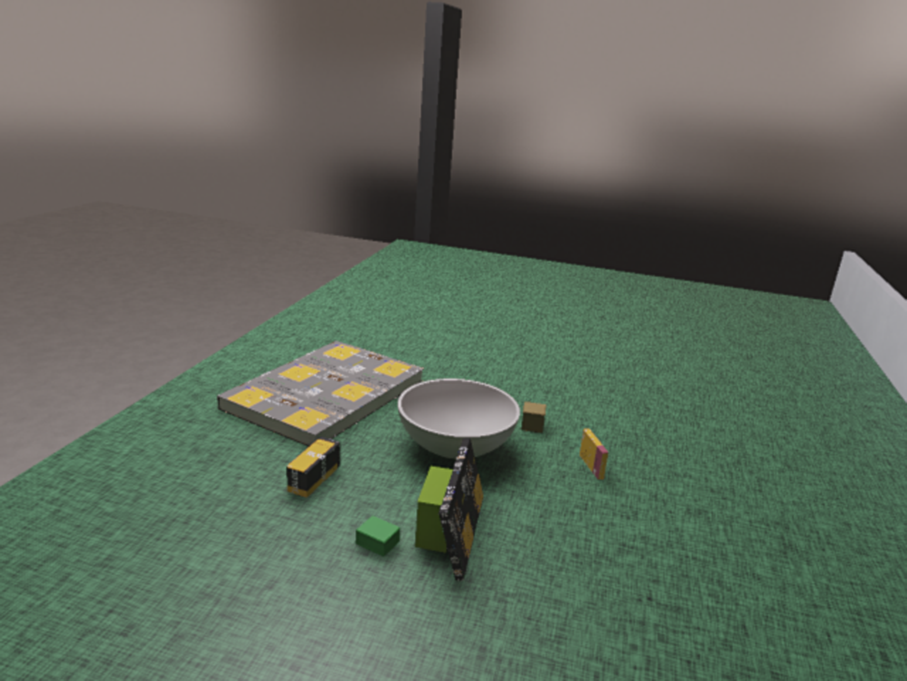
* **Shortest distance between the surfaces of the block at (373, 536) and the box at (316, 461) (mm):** 90
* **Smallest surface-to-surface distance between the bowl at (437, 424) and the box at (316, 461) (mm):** 77
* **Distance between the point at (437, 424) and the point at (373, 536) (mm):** 249
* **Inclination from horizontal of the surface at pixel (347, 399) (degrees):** 0
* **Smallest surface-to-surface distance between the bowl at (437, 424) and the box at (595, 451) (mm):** 85
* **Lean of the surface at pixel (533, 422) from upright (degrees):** 0
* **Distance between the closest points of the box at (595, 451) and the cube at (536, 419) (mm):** 64
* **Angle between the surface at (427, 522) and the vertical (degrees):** 0
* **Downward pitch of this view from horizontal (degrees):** 22
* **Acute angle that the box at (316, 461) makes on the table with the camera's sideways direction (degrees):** 69
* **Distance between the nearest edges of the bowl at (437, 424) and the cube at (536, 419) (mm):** 34
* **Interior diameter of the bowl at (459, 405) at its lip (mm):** 144
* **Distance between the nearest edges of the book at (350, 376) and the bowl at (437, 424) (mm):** 68
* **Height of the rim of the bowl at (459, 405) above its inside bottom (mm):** 58
